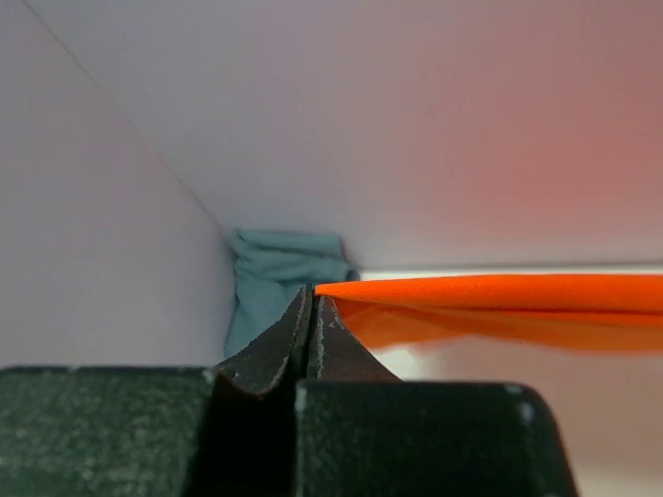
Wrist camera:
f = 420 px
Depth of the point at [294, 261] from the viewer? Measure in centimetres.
around 59.1 centimetres

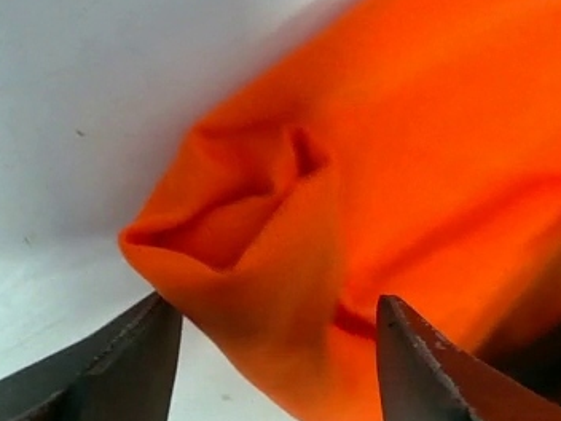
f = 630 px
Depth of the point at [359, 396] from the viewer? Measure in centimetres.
around 21.9 centimetres

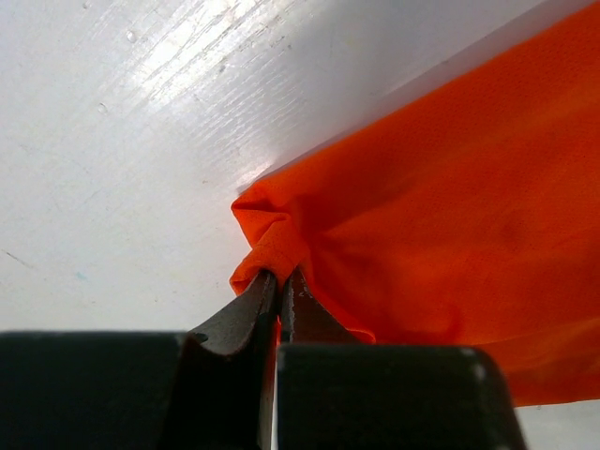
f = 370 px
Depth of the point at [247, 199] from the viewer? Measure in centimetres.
around 15.3 centimetres

